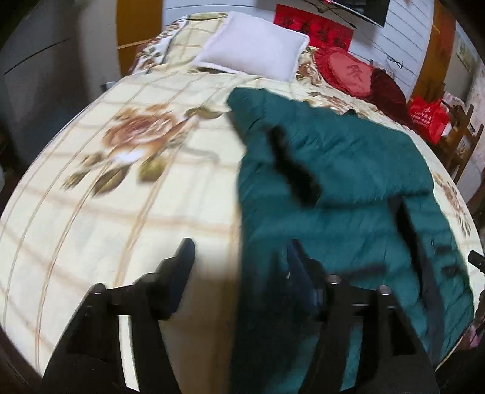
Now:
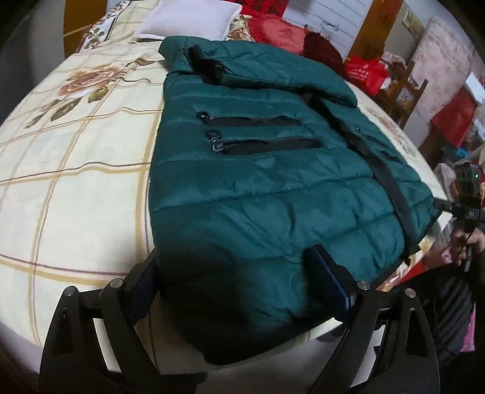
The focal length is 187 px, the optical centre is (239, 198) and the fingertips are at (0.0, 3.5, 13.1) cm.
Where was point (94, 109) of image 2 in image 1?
[148, 200]
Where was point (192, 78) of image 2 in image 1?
[275, 182]
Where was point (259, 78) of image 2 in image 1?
[355, 196]
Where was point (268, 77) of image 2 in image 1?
[364, 194]
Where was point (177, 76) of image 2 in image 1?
[256, 170]
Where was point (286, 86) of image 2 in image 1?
[379, 201]
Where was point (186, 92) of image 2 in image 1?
[272, 220]
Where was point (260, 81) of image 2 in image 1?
[356, 203]
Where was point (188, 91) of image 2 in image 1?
[274, 218]
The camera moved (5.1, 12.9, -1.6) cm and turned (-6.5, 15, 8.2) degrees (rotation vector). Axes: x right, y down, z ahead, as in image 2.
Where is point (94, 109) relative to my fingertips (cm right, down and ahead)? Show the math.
In image 1: (148, 200)
Lens distortion: too large to triangulate
Depth ≈ 18.3 cm
Right of the camera ≈ -20.8 cm
Down from the camera ≈ -12.8 cm
Offset = (right, down, depth) − fingertips = (-20.8, -12.8, 18.3) − (0.0, 3.5, 13.1) = (-20.8, -16.3, 5.2) cm
Between the fingers? no
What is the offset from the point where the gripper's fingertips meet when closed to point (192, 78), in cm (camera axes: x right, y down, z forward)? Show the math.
In image 1: (275, 182)
Lens distortion: too large to triangulate
Depth ≈ 21.4 cm
Right of the camera ≈ -6.6 cm
Down from the camera ≈ -16.7 cm
Offset = (right, down, depth) − fingertips = (-6.6, -16.7, 21.4) − (0.0, 3.5, 13.1) = (-6.6, -20.2, 8.3) cm
Between the fingers? no
